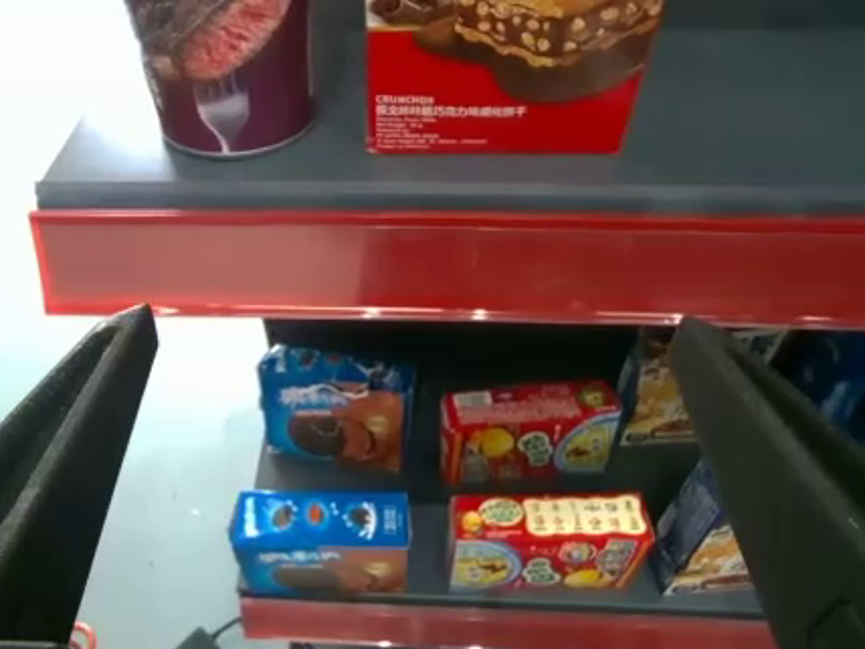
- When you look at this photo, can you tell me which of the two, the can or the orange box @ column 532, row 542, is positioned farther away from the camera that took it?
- the orange box
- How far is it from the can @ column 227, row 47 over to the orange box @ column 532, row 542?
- approximately 401 mm
